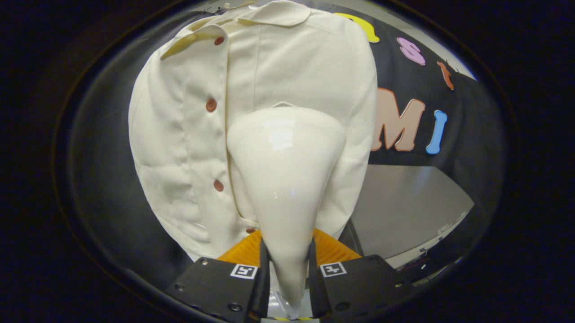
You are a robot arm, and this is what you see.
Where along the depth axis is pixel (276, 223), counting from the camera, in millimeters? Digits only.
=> 99
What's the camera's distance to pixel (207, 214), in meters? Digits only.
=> 0.175
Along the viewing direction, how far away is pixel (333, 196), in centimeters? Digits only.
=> 16.7
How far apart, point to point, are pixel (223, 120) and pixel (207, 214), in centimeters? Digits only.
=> 15.4
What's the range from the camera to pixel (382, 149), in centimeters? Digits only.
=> 54.2
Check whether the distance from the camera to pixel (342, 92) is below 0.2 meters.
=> Yep.
